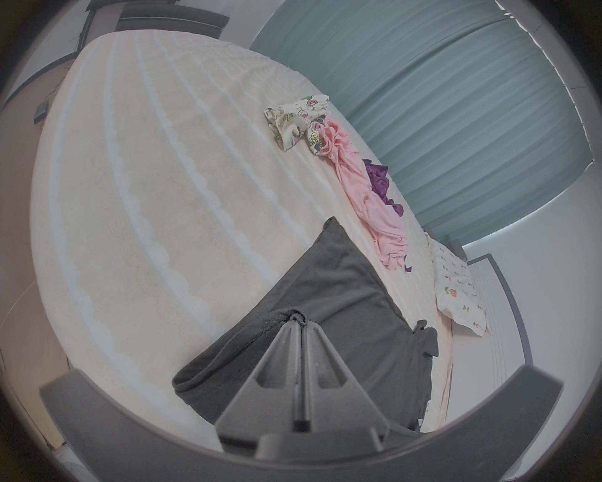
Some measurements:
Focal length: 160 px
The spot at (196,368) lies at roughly 9.3 cm from the camera.
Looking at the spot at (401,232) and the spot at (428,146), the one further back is the spot at (428,146).
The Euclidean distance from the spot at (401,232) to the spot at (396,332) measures 22.9 cm.
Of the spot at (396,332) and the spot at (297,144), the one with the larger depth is the spot at (297,144).
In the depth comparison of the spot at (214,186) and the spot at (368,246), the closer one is the spot at (214,186).
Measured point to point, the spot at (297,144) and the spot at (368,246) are 27.8 cm apart.
